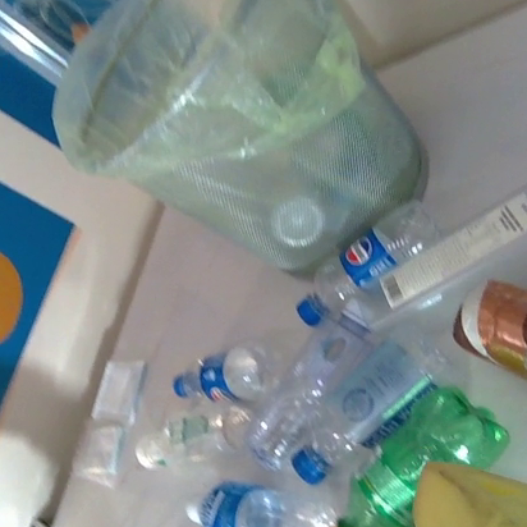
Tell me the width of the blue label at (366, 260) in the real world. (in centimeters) 3.9 cm
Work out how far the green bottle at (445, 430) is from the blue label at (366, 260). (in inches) 6.9 in
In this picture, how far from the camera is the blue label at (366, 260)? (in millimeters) 465 mm
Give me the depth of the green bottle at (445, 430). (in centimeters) 34.9 cm
